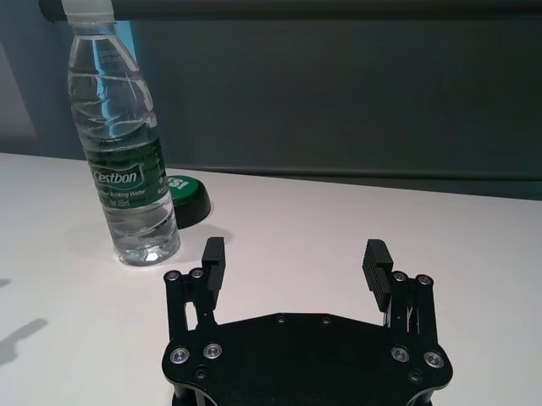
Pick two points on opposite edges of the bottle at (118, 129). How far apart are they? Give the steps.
Actual size ~ 6.2 cm
Endpoints: (80, 140), (156, 119)
Size in the image = sqrt((156 - 80)**2 + (140 - 119)**2) = 79 px
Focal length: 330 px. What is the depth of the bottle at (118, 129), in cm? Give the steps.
Depth = focal length * actual size / size in the image = 330 * 6.2 / 79 = 25.9 cm
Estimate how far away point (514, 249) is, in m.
0.339
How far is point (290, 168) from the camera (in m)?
0.839
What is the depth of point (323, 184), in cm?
47.7
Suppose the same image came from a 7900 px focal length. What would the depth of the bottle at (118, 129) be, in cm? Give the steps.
Depth = focal length * actual size / size in the image = 7900 * 6.2 / 79 = 620.0 cm
